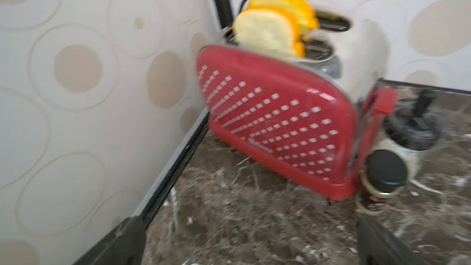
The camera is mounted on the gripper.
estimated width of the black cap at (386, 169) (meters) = 0.04
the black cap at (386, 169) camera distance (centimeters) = 23
